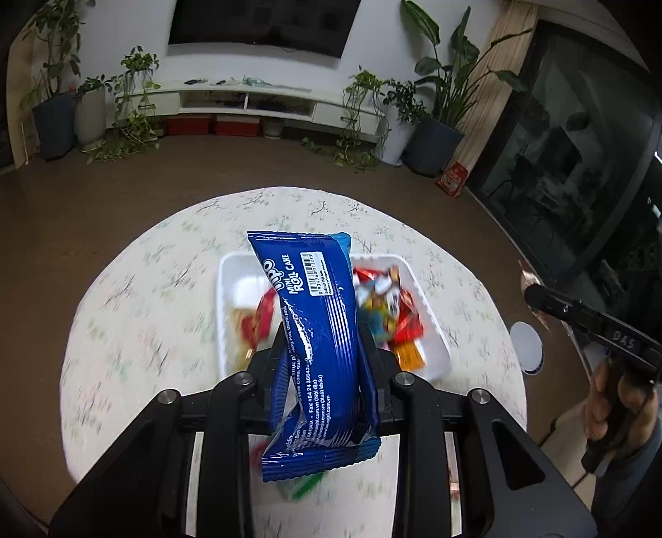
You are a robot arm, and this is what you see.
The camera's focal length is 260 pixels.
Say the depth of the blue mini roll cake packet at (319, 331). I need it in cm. Approx. 10.1 cm
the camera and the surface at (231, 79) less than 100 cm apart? No
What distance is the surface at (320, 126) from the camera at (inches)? Approx. 71.5 in
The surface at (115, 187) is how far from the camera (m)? Approx. 1.034 m
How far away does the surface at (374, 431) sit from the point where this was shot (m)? Approx. 0.067 m
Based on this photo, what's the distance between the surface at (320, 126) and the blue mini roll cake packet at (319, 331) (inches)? Approx. 80.6 in
